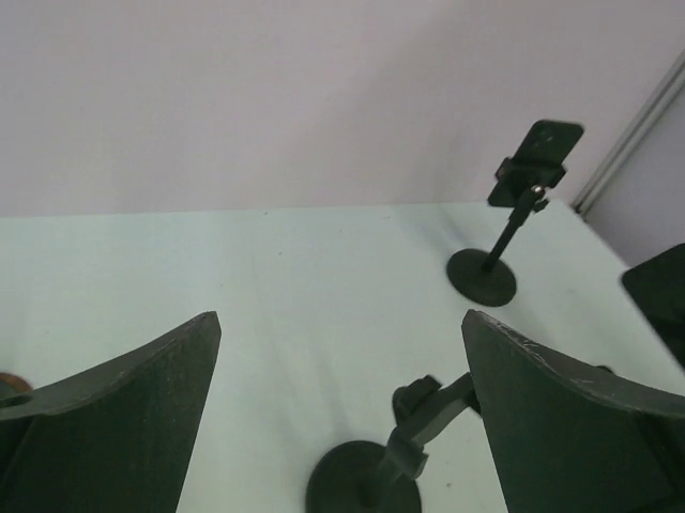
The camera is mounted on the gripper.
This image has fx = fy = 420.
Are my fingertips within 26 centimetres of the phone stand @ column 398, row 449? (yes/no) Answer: Yes
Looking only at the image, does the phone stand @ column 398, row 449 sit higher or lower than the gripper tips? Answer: Lower
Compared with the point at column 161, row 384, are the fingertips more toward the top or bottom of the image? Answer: Top
